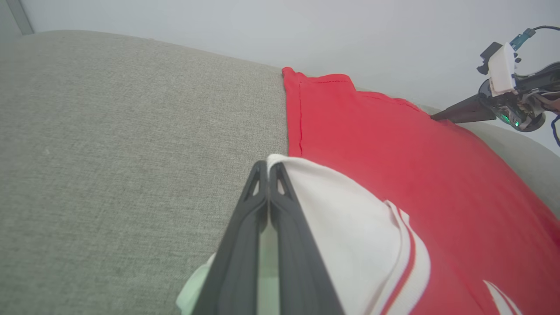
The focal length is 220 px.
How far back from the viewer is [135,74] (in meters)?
0.244

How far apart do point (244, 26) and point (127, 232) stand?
0.474 metres

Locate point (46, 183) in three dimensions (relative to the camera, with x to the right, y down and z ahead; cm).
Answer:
(-15.4, 2.3, 13.5)

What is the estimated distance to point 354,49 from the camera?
1.666 ft

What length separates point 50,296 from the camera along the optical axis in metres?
0.099

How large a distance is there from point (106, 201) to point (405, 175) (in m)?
0.265

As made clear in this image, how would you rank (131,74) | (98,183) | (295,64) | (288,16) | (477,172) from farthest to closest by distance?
(295,64) > (288,16) > (477,172) > (131,74) > (98,183)

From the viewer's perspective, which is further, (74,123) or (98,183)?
(74,123)

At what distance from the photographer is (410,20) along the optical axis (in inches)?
18.32

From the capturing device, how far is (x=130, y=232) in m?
0.128

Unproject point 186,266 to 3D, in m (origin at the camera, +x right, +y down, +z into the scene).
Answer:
(-0.054, 0.068, 0.124)

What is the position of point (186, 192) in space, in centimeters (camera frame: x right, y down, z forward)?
(-6.6, 3.1, 15.4)

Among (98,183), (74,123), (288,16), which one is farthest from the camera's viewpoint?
(288,16)

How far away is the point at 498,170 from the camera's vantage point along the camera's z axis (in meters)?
0.289

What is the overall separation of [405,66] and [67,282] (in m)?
0.668

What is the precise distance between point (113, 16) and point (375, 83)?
64.2 centimetres

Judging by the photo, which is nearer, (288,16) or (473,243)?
(473,243)

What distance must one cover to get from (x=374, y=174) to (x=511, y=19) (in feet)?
1.951

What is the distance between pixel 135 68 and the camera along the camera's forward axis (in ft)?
0.829

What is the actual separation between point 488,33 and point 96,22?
0.905 m

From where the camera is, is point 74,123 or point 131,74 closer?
point 74,123

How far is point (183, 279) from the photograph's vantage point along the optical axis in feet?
0.390

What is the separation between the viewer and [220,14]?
0.460m
